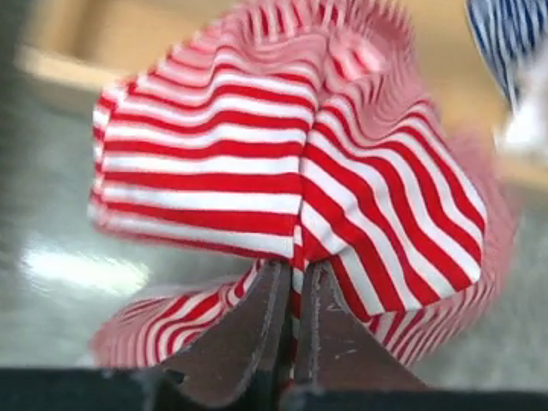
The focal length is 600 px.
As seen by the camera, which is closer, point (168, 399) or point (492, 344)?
point (168, 399)

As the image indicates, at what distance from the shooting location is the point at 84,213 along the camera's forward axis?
408 millimetres

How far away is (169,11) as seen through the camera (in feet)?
1.472

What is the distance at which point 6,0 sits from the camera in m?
0.434

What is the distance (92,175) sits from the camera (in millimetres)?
415

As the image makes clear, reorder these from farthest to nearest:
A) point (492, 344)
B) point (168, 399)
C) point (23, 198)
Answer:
point (492, 344) > point (23, 198) > point (168, 399)

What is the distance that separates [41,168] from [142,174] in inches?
11.17

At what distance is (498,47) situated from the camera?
47.4cm

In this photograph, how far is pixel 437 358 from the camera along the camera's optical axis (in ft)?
1.385

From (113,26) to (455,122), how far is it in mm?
268

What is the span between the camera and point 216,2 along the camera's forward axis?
45.8cm

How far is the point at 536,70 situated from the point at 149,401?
1.508ft

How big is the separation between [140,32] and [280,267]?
351mm

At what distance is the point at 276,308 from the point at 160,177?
0.196 ft

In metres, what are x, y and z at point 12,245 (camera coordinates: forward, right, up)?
(0.395, -0.165, -0.026)

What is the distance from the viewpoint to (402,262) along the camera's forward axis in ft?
0.491

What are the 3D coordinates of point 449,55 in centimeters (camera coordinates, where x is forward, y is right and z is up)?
(48.2, 14.6, 12.5)

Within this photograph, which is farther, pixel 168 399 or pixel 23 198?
pixel 23 198

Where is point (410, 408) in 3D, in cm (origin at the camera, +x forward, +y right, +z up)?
(3.2, 0.8, -1.1)

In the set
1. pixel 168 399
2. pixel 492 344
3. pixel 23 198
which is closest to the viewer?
pixel 168 399

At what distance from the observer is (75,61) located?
1.238ft

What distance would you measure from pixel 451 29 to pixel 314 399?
504mm
